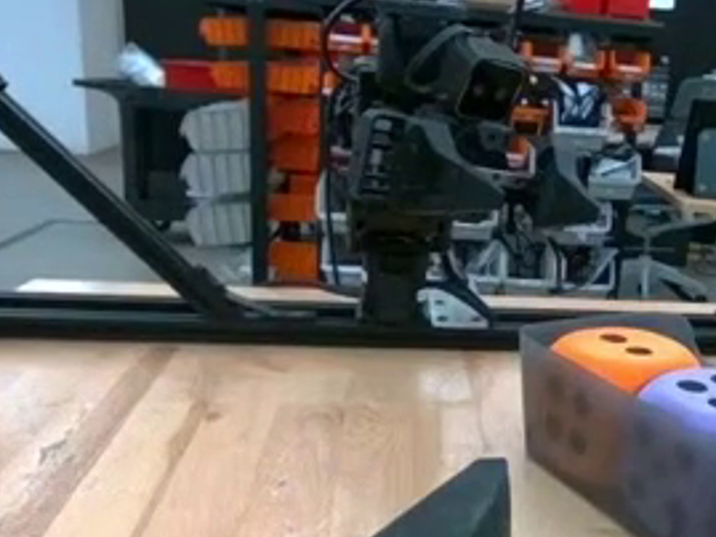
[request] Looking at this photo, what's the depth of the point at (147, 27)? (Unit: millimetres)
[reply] 4971 millimetres
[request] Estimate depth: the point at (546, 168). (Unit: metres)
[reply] 0.596 metres
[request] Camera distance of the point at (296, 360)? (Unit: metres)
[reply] 0.726 metres
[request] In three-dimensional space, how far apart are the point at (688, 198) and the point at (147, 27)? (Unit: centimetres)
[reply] 346.7 centimetres
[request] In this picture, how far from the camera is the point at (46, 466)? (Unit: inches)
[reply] 21.4 inches
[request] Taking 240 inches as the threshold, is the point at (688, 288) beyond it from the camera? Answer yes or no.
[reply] no
